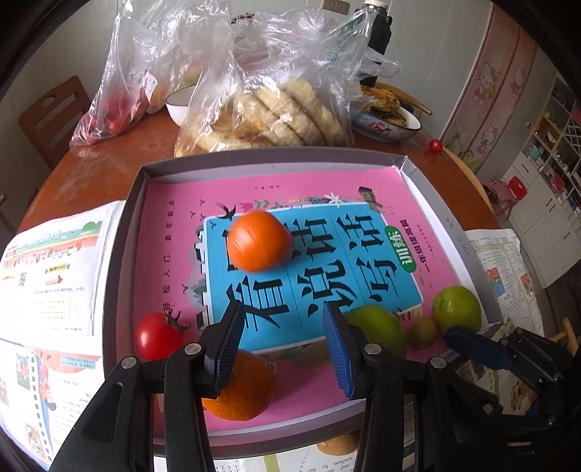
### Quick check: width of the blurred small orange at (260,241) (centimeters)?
Roughly 4.2 centimeters.

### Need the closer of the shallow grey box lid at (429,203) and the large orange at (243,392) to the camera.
The large orange.

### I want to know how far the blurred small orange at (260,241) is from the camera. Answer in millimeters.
Roughly 136 millimeters.

